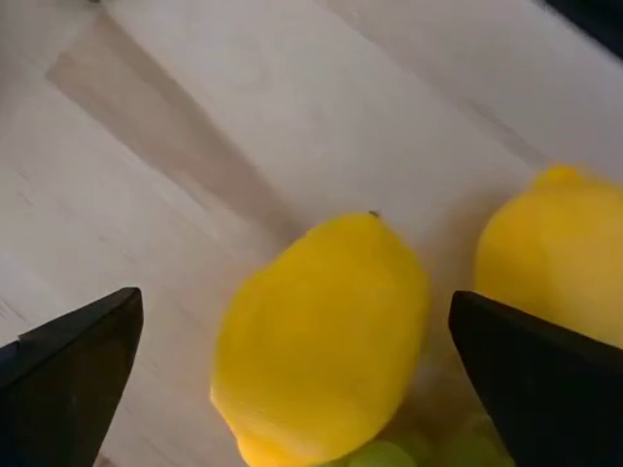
How far are the tips of the gripper jaws from the lemon seen at column 319, row 340?
Answer: 0.014 metres
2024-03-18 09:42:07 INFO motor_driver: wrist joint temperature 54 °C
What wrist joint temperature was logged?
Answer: 54 °C
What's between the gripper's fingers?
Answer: It is a yellow lemon.
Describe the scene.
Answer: Two dark gripper fingers reach in over a light wooden surface. One yellow lemon lies between them and another is at the right edge, with some round green items at the bottom. Parts of dark objects show at the top edge.
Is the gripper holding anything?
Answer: No, the gripper is open and doesn't appear to be holding anything.
